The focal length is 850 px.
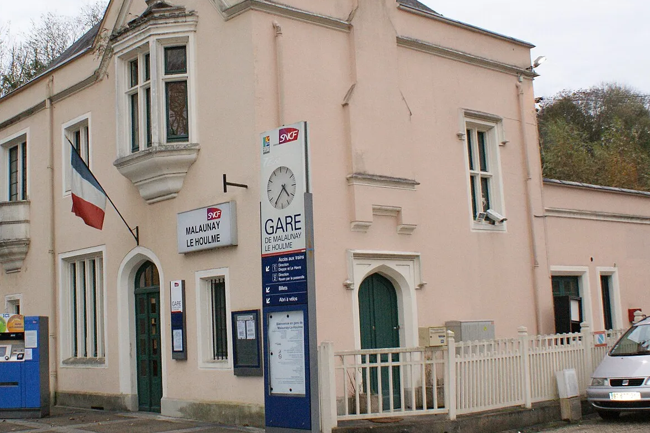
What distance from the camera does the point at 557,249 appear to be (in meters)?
20.1

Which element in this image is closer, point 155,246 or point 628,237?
point 155,246

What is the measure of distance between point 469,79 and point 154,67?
693cm

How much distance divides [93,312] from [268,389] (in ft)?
27.7

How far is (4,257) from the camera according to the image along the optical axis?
2134 cm

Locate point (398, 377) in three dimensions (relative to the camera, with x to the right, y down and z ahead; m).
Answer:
(1.27, 2.82, 15.31)

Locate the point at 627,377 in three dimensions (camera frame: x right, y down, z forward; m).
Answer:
(4.69, 2.49, 13.95)

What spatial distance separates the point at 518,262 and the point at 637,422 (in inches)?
213

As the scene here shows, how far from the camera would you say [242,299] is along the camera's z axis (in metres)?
14.6

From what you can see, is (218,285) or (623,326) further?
(623,326)

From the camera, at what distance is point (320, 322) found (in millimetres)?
14249

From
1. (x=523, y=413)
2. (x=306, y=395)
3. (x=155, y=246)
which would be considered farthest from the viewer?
(x=155, y=246)

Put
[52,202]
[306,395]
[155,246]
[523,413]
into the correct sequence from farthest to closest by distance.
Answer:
[52,202]
[155,246]
[523,413]
[306,395]

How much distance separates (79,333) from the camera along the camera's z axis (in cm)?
1928

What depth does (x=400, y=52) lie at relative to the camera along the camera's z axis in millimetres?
17084

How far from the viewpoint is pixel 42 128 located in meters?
20.8

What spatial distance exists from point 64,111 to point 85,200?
3.92 metres

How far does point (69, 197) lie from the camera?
1962cm

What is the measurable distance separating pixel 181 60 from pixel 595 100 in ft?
145

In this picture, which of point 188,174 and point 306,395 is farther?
point 188,174

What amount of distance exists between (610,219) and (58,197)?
44.2 ft

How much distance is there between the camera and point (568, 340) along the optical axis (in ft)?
51.5

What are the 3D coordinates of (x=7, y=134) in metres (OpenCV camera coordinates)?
(-8.54, -2.19, 22.26)
